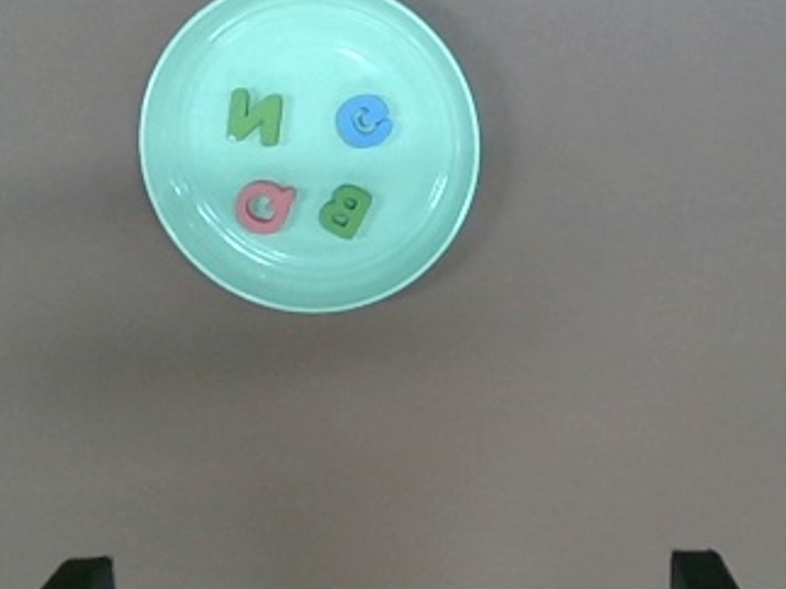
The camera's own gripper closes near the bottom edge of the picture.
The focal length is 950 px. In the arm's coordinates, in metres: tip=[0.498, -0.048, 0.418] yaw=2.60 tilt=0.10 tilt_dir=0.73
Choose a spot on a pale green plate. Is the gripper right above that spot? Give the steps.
Pale green plate: at (310, 23)
Where the gripper would land: (450, 184)
Offset right in the picture: about -0.082 m
Offset up in the picture: about 0.095 m
Picture right, in the arm's axes = (cos(yaw), sin(yaw)) = (cos(2.60), sin(2.60)) = (-0.857, 0.516)
Picture up, in the arm's axes = (-sin(yaw), cos(yaw)) = (-0.516, -0.857)
Move = offset right * picture right + offset up * picture up = -0.082 * (-0.857, 0.516) + 0.095 * (-0.516, -0.857) = (0.021, -0.124) m
Target = tip + move = (0.498, -0.048) + (0.021, -0.124) = (0.519, -0.172) m
Distance to move = sqrt(0.021^2 + (-0.124)^2) = 0.126 m
Lined up (within 0.02 m)? 0.126 >= 0.02, so no
